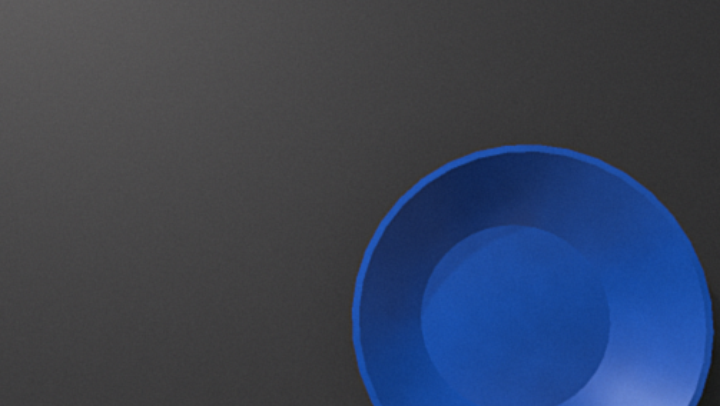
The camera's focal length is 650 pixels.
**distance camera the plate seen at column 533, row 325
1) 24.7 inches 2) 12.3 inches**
2)

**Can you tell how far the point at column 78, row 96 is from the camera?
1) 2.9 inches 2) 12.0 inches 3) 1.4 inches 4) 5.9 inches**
2)

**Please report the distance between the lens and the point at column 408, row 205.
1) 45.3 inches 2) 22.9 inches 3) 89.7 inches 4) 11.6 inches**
4)

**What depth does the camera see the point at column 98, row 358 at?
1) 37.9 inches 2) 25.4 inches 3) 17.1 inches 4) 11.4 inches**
4)

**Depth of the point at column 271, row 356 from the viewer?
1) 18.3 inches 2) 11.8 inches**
2)

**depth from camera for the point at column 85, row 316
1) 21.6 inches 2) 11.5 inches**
2)

